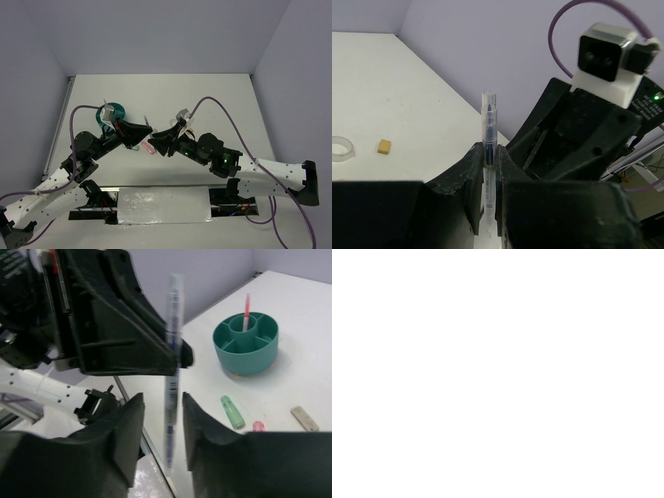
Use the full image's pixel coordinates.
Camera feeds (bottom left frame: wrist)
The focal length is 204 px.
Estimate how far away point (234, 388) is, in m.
0.501
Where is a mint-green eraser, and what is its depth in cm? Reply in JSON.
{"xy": [233, 412], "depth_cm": 45.2}
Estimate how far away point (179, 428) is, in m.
0.486
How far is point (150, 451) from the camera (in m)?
0.476
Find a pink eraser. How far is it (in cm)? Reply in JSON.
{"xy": [258, 426], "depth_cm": 41.5}
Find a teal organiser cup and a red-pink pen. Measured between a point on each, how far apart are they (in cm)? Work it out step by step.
Teal organiser cup: at (255, 360), depth ~ 45.1 cm
Red-pink pen: at (246, 311), depth ~ 46.6 cm
Difference in the image plane ~ 11.5 cm
Depth difference = 46.6 - 45.1 = 1.5 cm
Straight-line distance = sqrt(difference in the image plane**2 + depth difference**2) = sqrt(11.5**2 + 1.5**2) = 11.6 cm
